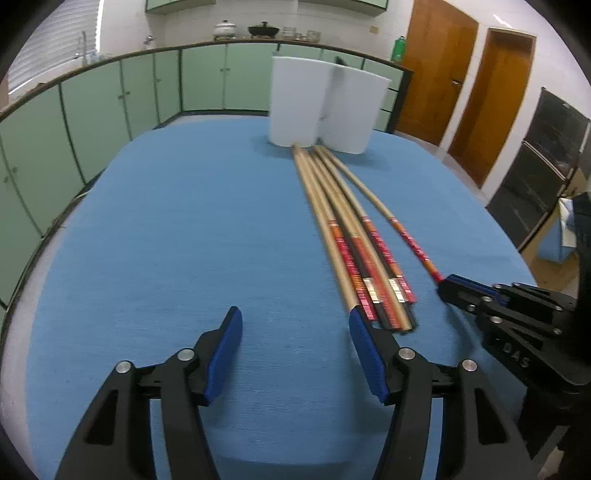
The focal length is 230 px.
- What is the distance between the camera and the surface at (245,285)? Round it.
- Its depth is about 15 cm.
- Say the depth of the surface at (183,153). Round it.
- That's 25 cm.
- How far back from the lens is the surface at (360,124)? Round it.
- About 26 cm.
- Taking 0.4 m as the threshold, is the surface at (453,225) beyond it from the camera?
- No
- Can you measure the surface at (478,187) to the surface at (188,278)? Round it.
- Close to 257 cm.
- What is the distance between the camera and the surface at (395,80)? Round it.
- That's 140 cm.
